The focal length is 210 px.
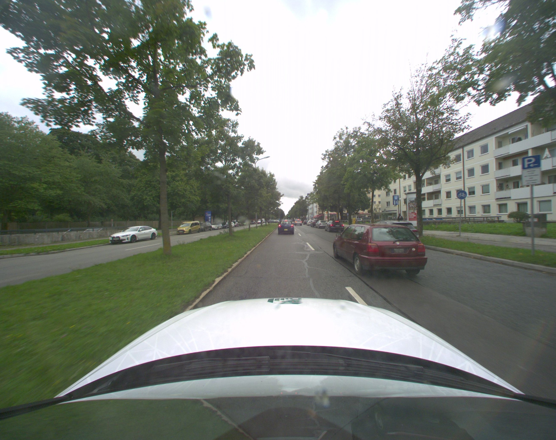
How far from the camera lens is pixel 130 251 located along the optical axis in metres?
11.8

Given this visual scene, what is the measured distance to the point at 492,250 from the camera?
26.8 feet

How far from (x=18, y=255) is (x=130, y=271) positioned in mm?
13164

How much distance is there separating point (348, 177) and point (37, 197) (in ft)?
108

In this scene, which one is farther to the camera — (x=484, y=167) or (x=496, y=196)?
(x=484, y=167)

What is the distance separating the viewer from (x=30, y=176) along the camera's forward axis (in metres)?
21.8

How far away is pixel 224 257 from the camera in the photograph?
718cm

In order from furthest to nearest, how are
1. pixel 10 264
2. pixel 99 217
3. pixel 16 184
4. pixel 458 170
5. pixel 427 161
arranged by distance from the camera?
pixel 99 217 → pixel 458 170 → pixel 16 184 → pixel 427 161 → pixel 10 264

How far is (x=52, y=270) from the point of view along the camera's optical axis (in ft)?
23.0

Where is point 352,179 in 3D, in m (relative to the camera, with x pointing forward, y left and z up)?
(20.54, -6.95, 3.79)

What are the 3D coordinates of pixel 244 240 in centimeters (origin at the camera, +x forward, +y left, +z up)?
(1338, 244, -136)

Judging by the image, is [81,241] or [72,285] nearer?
[72,285]

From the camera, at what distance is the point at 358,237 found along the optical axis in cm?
632

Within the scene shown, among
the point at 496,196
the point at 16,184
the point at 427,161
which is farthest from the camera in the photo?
the point at 496,196

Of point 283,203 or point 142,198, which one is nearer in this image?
point 142,198

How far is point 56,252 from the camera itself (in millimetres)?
14144

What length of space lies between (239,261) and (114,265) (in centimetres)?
384

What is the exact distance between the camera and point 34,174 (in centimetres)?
2331

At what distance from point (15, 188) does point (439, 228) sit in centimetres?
4497

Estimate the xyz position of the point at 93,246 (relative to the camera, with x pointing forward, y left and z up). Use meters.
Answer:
(16.84, 15.28, -2.24)

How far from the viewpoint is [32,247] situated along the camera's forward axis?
13.7 meters

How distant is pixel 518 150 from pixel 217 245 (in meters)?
37.7

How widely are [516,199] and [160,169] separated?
39.4 m
